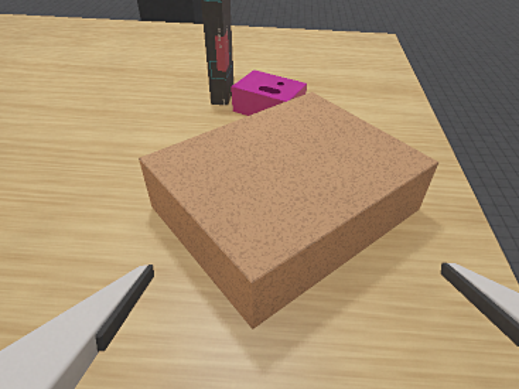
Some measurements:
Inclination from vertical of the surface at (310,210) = 90°
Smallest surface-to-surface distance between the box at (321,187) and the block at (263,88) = 27 mm
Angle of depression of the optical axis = 42°
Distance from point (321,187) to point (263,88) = 200 mm
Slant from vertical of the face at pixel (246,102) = 0°
